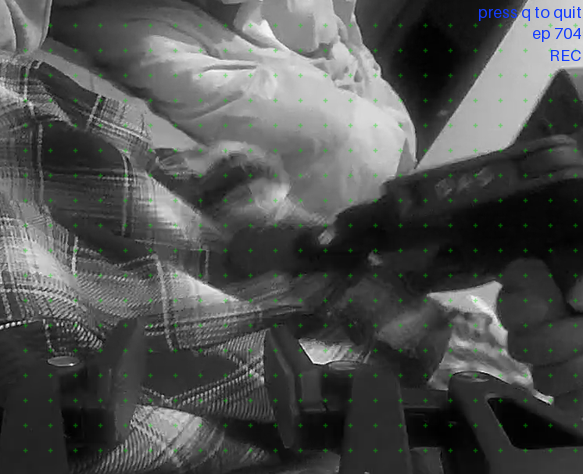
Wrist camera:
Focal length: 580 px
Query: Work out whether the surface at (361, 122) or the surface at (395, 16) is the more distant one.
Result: the surface at (395, 16)
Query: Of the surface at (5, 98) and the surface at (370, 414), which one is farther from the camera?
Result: the surface at (5, 98)
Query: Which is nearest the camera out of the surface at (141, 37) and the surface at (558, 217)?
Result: the surface at (558, 217)
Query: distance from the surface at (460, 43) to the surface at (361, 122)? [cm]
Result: approx. 204.4 centimetres
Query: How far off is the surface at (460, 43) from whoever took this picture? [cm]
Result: approx. 245.9 centimetres
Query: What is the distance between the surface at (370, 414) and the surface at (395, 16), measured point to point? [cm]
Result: approx. 299.7 centimetres
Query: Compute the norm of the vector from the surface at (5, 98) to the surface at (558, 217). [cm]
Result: approx. 21.3 centimetres
